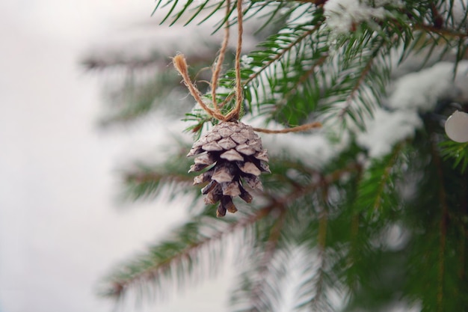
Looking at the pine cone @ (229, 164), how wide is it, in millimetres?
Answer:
43
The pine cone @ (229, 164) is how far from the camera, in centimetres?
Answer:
28.1
